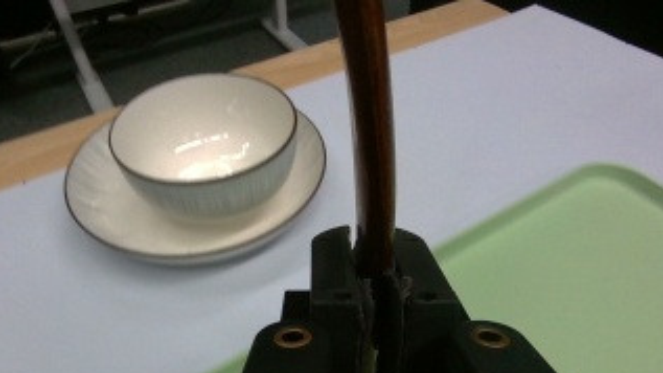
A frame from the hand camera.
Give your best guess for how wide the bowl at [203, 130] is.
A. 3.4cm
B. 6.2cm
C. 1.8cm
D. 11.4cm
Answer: D
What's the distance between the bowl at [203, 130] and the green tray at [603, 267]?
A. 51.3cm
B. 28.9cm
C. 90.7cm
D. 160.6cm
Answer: B
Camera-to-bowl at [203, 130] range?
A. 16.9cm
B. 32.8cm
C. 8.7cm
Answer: B
